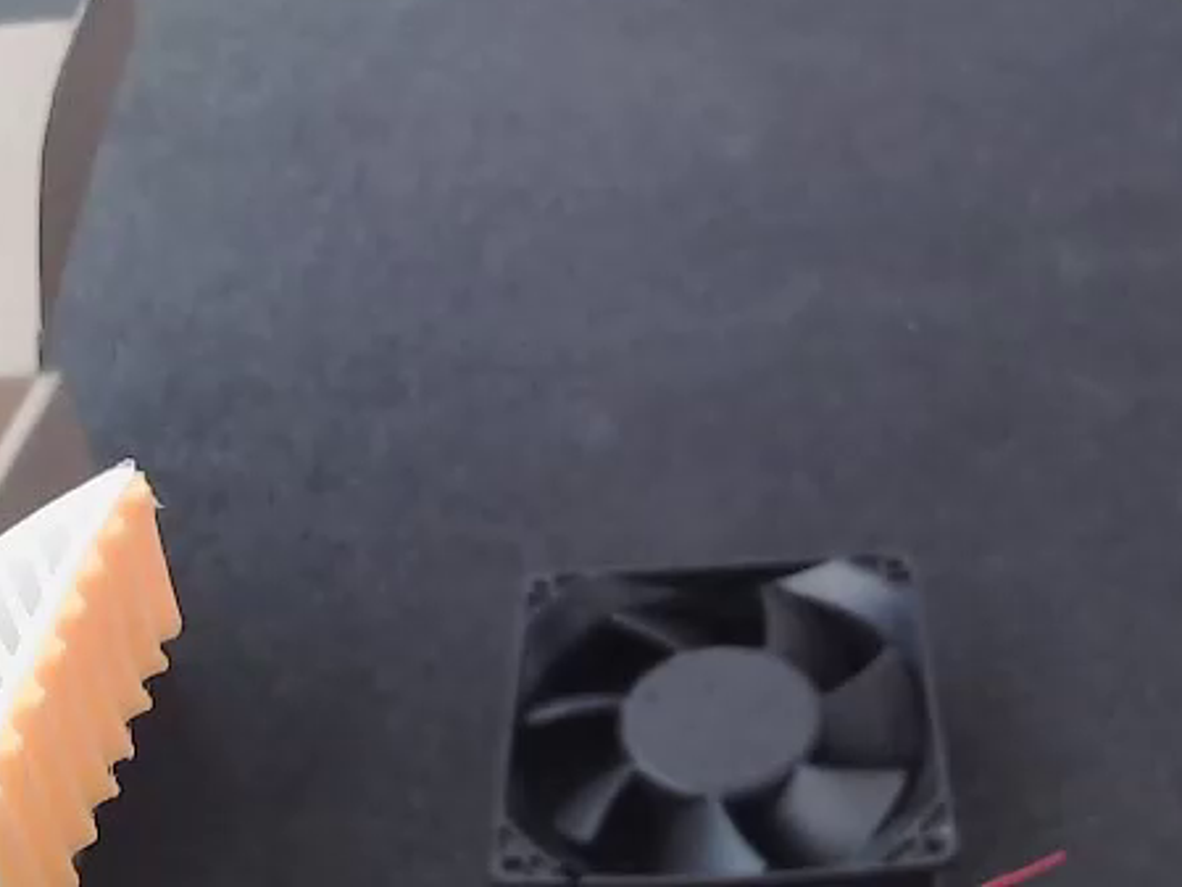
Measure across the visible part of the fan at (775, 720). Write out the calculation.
Physical size ~ 9.2 cm
Edges: (511, 737), (931, 711)
Apparent size = sqrt((931 - 511)**2 + (737 - 711)**2) = 421 px
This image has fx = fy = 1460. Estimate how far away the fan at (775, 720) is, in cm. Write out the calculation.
Depth = focal length * physical size / apparent size = 1460 * 9.2 / 421 = 31.9 cm
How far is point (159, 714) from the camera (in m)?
0.345
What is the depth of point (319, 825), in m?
0.313
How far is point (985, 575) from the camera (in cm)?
37.3
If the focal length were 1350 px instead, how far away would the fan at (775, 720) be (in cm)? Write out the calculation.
Depth = focal length * physical size / apparent size = 1350 * 9.2 / 421 = 29.5 cm
